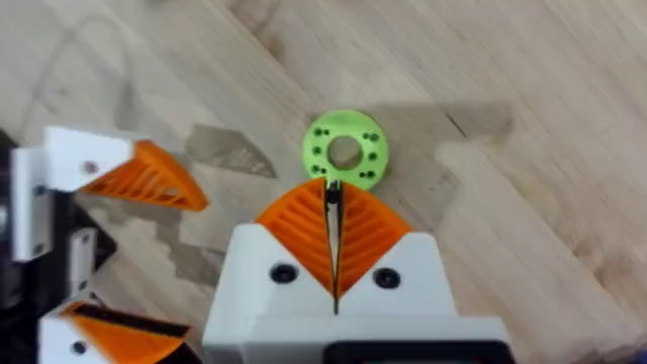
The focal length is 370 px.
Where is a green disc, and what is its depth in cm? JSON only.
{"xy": [344, 155], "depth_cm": 39.9}
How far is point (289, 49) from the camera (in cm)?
39.0
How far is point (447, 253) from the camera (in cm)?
40.9
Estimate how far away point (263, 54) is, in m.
0.393
